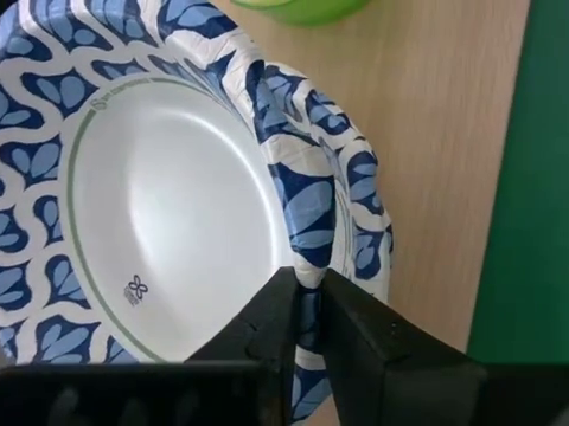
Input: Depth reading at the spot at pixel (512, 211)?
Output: 8.6 inches
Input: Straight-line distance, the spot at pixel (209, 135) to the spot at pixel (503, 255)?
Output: 7.0 inches
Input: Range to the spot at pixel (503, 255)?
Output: 8.6 inches
